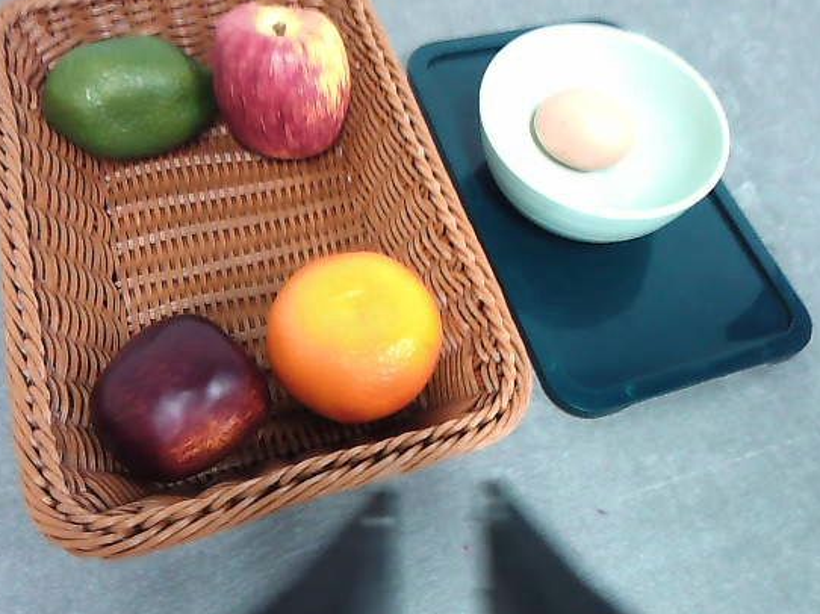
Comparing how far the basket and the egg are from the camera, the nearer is the basket.
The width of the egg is 6.3 cm.
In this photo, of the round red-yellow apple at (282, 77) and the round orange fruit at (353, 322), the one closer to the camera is the round orange fruit.
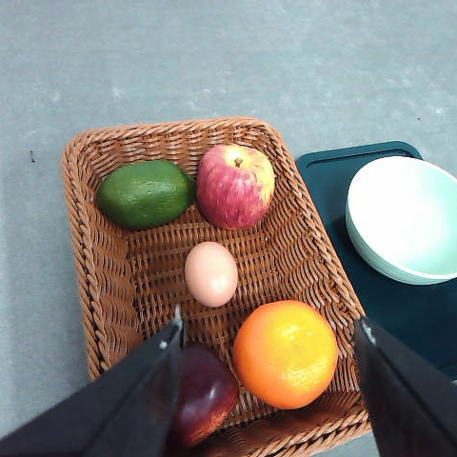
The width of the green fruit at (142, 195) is 5.6 cm.
